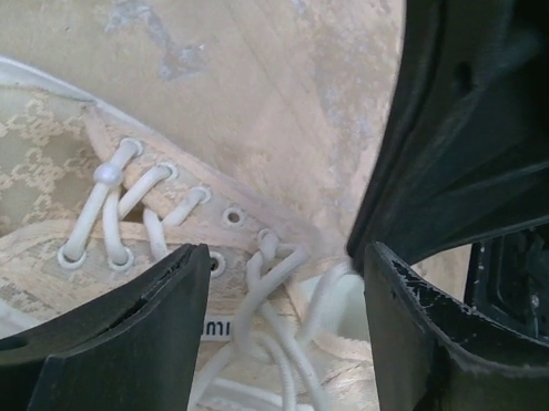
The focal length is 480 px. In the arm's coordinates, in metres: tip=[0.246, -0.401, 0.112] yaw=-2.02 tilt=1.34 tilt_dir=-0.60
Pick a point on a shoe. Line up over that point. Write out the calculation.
Shoe: pixel (17, 197)
Spot straight below the gripper: (246, 273)
Offset right in the image ≈ -0.075 m
Offset up in the image ≈ 0.025 m
Image right, in the arm's axes = (cos(yaw), sin(yaw)) = (cos(-2.02), sin(-2.02)) = (-0.434, -0.901)
Image up, in the arm's axes = (-sin(yaw), cos(yaw)) = (0.901, -0.434)
Move = offset right × image right + offset up × image up = -0.075 × (-0.434, -0.901) + 0.025 × (0.901, -0.434) = (0.055, 0.057) m
New position = tip + move = (0.246, -0.401) + (0.055, 0.057) = (0.301, -0.344) m
Length of the move = √(0.055² + 0.057²) = 0.079 m
Lined up before moving (within 0.02 m)? 0.079 ≥ 0.02, so no
